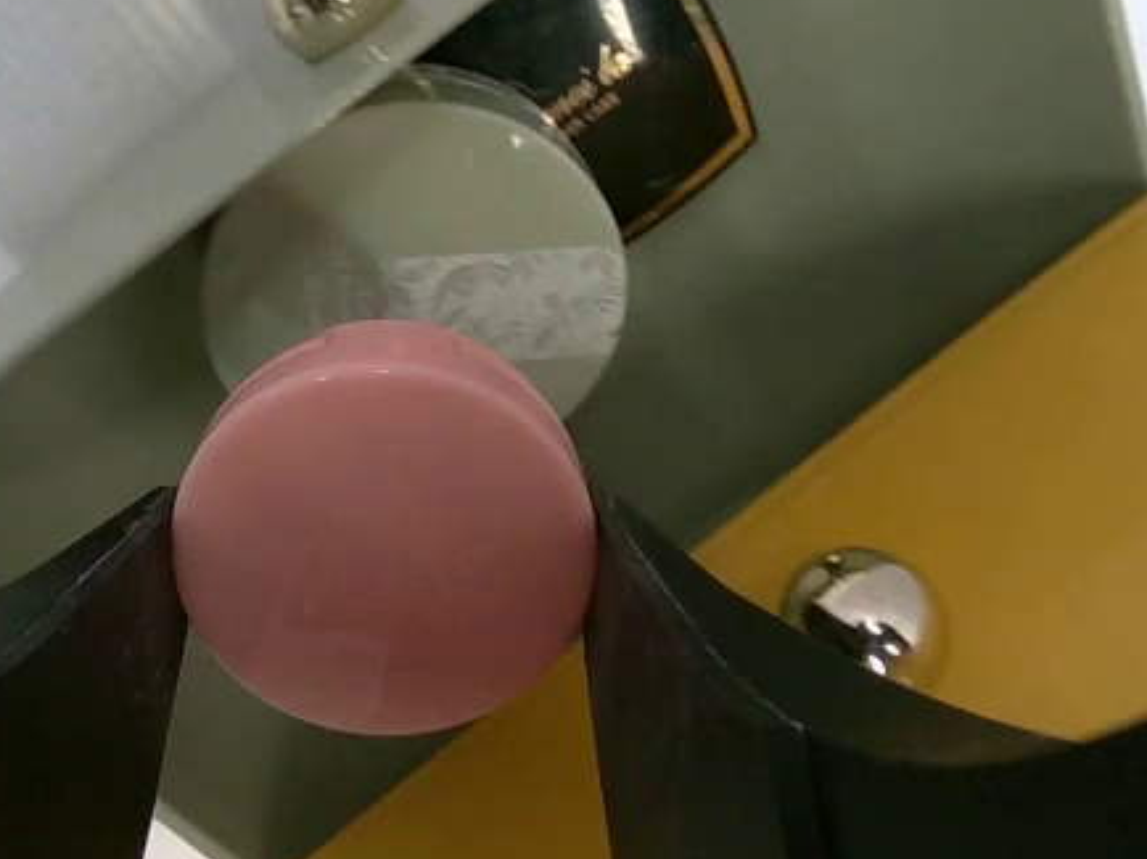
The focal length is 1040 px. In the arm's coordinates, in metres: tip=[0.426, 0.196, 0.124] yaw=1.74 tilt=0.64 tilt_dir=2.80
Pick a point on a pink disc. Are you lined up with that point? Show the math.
Pink disc: pixel (387, 519)
Spot straight below the gripper: (387, 511)
Offset right in the picture ≈ -0.006 m
Offset up in the picture ≈ 0.008 m
Picture right, in the arm's axes = (cos(yaw), sin(yaw)) = (cos(1.74), sin(1.74)) = (-0.168, 0.986)
Picture up, in the arm's axes = (-sin(yaw), cos(yaw)) = (-0.986, -0.168)
Move = offset right × picture right + offset up × picture up = -0.006 × (-0.168, 0.986) + 0.008 × (-0.986, -0.168) = (-0.007, -0.007) m
New position = tip + move = (0.426, 0.196) + (-0.007, -0.007) = (0.419, 0.189) m
Distance to move = √((-0.007)² + (-0.007)²) = 0.010 m
Lined up (within 0.02 m)? 0.010 < 0.02, so yes
